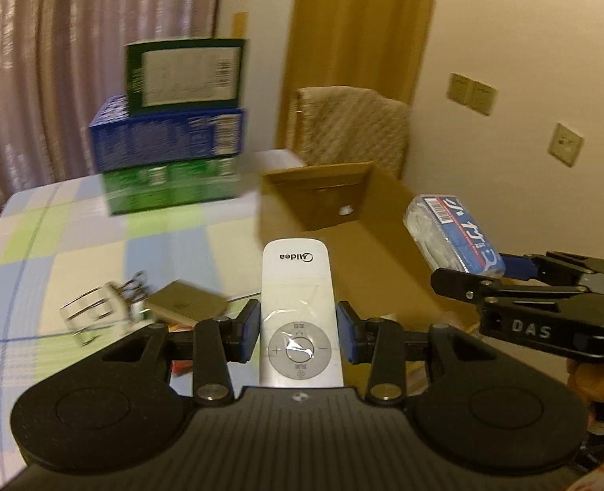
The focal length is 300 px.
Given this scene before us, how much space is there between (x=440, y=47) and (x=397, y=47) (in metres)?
0.156

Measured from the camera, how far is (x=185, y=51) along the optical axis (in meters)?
0.364

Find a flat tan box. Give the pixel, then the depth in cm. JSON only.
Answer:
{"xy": [183, 303], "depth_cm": 34.6}

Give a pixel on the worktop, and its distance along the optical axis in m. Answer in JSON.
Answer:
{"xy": [68, 229], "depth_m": 0.436}

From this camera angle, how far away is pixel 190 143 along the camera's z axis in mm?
470

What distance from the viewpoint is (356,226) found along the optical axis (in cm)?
56.9

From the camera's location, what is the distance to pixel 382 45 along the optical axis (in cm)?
71.6

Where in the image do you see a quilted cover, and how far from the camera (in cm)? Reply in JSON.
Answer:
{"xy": [350, 126], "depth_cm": 79.2}

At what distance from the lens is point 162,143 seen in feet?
1.467

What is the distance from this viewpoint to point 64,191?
0.520m

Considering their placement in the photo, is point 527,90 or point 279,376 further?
point 527,90

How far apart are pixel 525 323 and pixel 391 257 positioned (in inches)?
16.10

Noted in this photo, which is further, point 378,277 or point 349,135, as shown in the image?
point 349,135

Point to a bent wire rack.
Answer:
[96, 305]

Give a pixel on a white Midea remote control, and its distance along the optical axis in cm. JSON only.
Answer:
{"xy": [298, 301], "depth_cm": 15.3}

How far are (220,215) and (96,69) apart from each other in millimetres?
1164

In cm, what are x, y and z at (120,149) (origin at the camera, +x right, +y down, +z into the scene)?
(-30.9, -16.0, 41.6)

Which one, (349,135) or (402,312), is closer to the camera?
(402,312)

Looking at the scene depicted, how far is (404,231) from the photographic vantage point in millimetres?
471

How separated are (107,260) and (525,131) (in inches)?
39.57

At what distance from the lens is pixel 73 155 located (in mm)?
1100

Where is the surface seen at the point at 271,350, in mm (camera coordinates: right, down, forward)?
(-15, 50, 135)

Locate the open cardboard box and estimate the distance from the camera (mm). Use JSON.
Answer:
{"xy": [346, 205], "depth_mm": 543}
